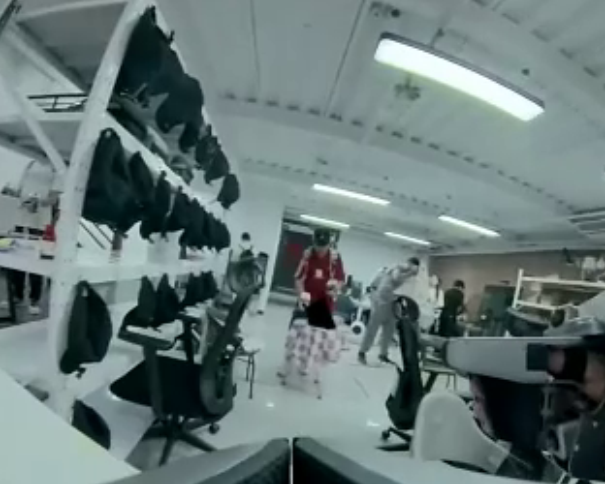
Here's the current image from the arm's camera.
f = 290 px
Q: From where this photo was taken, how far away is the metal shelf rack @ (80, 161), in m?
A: Around 0.632 meters
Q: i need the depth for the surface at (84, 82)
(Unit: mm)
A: Around 1143 millimeters
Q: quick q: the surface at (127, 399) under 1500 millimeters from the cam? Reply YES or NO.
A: YES
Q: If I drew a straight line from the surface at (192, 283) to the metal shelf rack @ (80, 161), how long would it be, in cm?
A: Around 118.8 centimeters
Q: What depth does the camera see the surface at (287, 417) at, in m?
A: Around 1.976 meters
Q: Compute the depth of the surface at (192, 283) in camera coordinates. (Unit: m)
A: Around 1.716 meters
